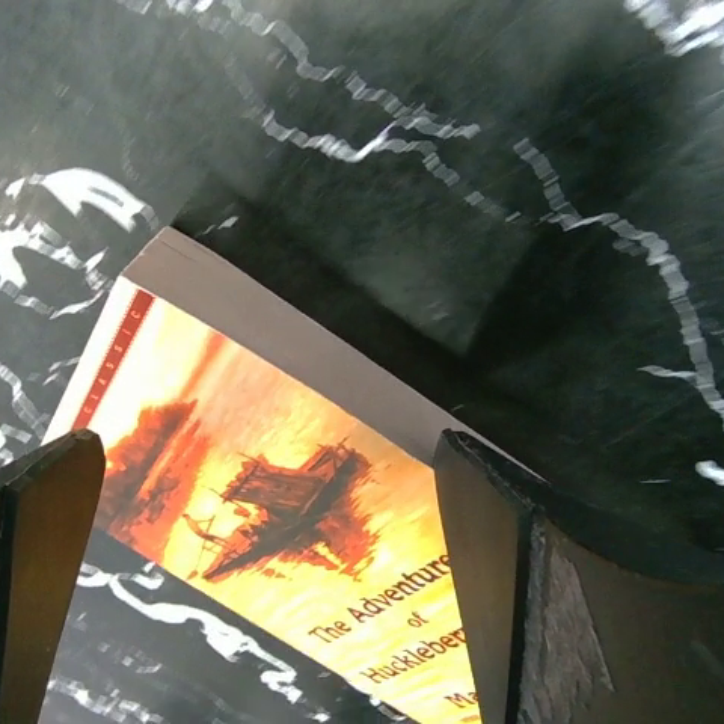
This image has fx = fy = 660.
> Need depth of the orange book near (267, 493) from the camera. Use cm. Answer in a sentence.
It's roughly 17 centimeters from the lens.
